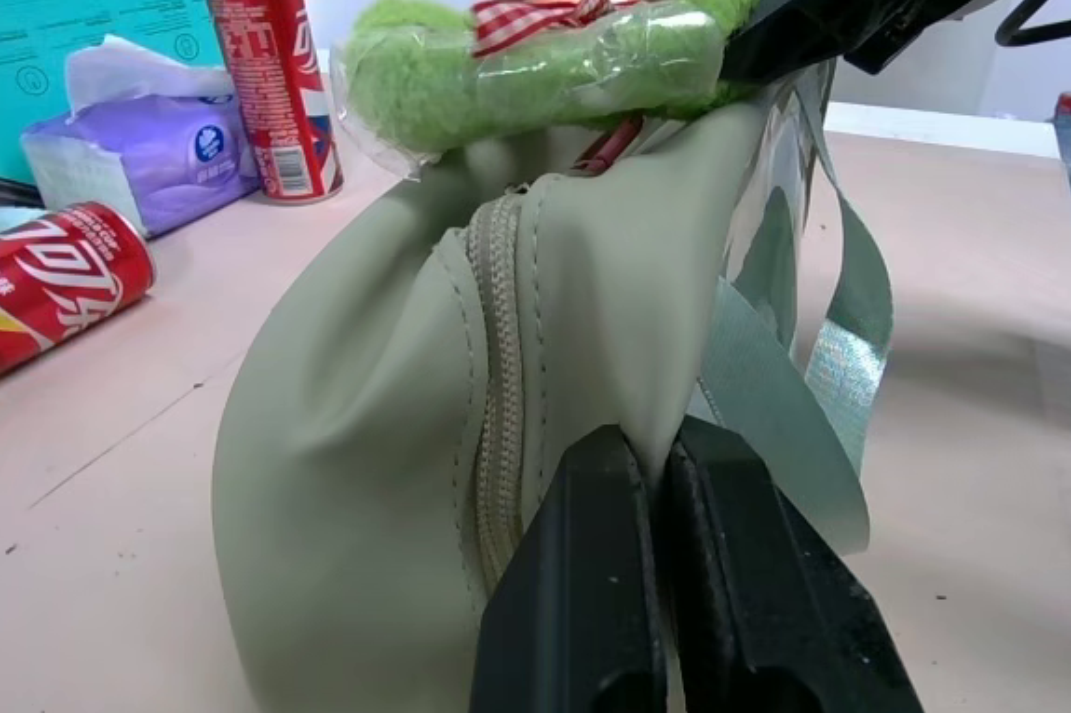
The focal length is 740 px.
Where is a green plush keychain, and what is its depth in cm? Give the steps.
Location: (408, 79)
Edges: (333, 83), (726, 39)
Apparent size = sqrt((726 - 333)^2 + (83 - 39)^2) = 395 px
Actual size: about 6.6 cm
Depth = focal length * actual size / apparent size = 740 * 6.6 / 395 = 12.4 cm
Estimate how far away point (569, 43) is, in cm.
11.7
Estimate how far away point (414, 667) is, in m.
0.12
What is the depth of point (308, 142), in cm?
46.5
